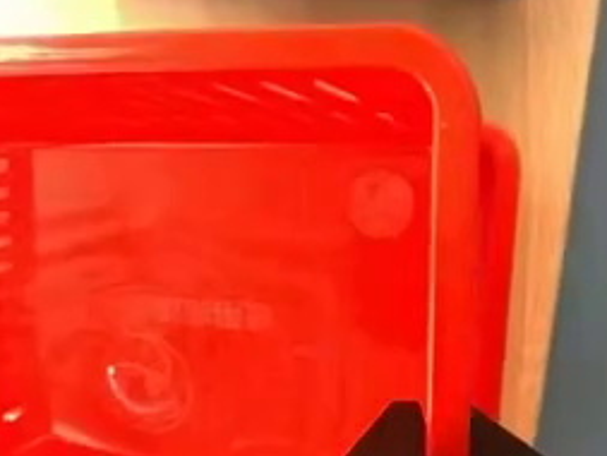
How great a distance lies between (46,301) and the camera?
0.203 meters

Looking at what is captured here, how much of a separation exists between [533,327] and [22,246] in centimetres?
14.2

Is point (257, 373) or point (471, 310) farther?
point (257, 373)

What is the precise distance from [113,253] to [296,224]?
0.049 meters

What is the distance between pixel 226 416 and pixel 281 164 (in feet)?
0.205

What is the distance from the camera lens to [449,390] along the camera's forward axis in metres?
0.082

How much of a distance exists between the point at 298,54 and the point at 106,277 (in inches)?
4.86

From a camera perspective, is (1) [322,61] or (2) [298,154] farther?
(2) [298,154]

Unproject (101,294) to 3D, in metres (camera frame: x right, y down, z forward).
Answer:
(-0.050, 0.017, 0.197)

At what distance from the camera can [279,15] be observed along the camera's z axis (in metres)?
0.243

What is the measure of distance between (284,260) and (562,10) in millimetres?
108

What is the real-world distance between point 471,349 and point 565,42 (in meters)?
0.158

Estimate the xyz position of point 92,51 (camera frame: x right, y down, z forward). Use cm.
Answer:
(-2.5, -2.1, 9.9)

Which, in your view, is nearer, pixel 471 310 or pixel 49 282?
pixel 471 310

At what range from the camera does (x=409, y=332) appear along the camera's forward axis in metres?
0.170

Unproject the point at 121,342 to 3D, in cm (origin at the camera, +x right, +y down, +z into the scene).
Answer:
(-4.5, 2.9, 19.7)

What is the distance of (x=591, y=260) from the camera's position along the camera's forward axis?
25.6cm

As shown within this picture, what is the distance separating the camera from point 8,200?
20.2cm

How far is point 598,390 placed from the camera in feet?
0.844

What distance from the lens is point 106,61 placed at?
98 millimetres

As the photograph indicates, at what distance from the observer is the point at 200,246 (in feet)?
0.612
